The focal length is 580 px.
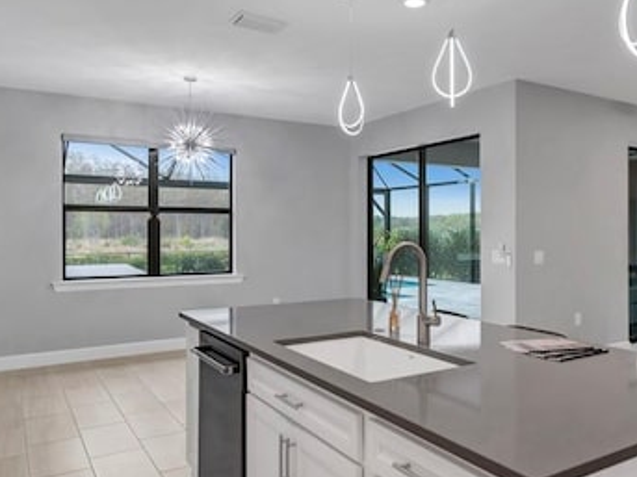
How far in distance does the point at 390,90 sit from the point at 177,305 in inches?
125

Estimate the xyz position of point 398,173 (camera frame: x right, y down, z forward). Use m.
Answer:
(0.96, -0.77, 6.68)

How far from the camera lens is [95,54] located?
4.45 m

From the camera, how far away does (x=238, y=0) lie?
10.9ft

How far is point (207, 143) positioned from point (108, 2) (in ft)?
7.15

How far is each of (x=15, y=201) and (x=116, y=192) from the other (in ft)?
2.86

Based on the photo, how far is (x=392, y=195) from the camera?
6778 mm

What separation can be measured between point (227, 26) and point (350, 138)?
3.64 m

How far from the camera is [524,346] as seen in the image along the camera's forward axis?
6.70 ft

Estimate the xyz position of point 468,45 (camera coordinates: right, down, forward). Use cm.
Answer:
(106, -135, 389)

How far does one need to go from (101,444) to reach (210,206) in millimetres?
3272

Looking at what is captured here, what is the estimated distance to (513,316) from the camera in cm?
478

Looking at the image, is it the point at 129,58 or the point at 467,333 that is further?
the point at 129,58

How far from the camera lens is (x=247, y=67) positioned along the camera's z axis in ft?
15.4

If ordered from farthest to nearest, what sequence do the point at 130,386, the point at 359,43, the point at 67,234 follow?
1. the point at 67,234
2. the point at 130,386
3. the point at 359,43

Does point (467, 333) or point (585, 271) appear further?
point (585, 271)

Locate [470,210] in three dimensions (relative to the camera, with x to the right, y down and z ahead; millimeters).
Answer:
(1521, -277, 5555)

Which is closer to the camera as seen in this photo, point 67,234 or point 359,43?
point 359,43

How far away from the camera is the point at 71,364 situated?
19.1 feet

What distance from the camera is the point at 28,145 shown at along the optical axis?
18.7 ft

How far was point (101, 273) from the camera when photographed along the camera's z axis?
240 inches

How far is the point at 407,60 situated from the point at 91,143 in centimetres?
338

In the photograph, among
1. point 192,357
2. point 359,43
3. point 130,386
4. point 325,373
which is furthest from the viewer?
point 130,386
